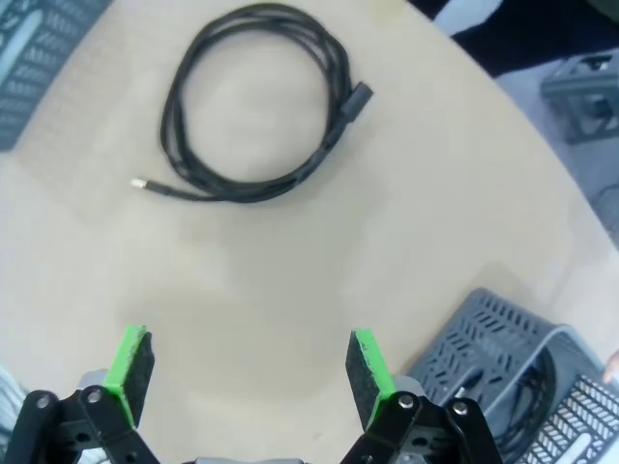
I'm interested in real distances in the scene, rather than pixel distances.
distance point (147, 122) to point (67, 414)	0.264 m
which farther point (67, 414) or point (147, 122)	point (147, 122)
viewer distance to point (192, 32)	0.263 m
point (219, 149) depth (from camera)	0.288 m
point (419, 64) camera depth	0.287 m
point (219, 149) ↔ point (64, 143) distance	0.158 m
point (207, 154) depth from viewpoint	0.288 m
